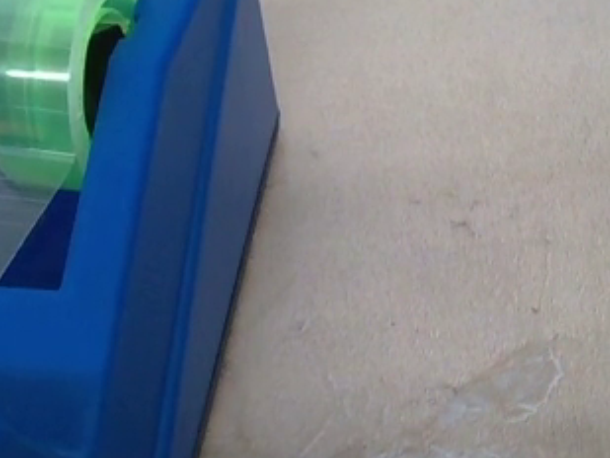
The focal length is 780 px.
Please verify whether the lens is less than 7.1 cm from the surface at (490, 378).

No.

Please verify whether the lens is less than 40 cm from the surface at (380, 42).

Yes.

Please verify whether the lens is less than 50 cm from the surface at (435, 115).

Yes.

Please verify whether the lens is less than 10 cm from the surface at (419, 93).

No.

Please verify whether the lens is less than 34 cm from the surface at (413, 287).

Yes.

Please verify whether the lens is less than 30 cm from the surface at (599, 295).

Yes.

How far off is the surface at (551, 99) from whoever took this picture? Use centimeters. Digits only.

23.1

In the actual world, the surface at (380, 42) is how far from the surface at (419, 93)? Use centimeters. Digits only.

2.8

